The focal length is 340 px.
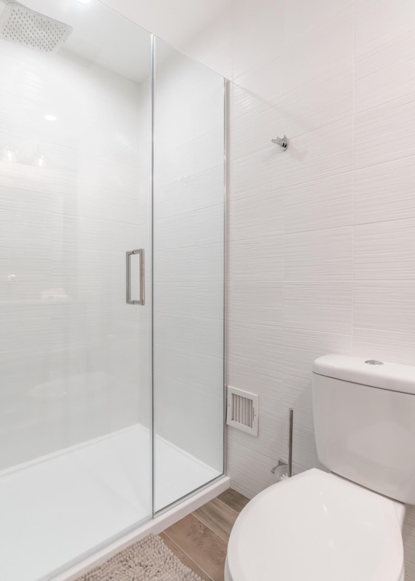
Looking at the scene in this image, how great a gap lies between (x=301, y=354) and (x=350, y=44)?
3.81ft

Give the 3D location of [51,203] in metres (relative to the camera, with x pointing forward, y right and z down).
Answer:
(1.79, -0.81, -0.46)

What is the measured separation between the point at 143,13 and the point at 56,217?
1118 millimetres

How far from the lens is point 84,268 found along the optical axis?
188cm

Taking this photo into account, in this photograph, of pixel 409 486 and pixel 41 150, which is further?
pixel 41 150

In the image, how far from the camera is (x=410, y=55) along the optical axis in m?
1.04

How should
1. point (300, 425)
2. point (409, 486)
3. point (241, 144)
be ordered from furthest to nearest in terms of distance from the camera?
1. point (241, 144)
2. point (300, 425)
3. point (409, 486)

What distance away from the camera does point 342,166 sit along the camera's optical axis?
3.99ft

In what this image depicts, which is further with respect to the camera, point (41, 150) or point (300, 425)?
point (41, 150)

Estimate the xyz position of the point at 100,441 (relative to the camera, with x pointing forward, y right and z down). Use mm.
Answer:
(1971, -620, 877)

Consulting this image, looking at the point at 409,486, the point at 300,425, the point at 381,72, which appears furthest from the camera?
the point at 300,425

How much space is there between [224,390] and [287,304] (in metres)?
0.60

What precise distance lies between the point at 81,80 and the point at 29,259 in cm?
96

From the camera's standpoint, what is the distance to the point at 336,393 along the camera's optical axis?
3.50 ft

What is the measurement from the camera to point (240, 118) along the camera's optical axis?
1.62 m

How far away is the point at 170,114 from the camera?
5.41 ft

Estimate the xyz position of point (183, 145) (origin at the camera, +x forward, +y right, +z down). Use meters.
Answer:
(1.67, -0.12, -0.72)

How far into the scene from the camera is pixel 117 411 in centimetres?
202

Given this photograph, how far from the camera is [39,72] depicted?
1634 mm

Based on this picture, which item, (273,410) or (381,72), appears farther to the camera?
(273,410)

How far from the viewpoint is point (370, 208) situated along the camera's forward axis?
114cm

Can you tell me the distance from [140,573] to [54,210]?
64.8 inches

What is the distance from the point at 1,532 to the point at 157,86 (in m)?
2.01
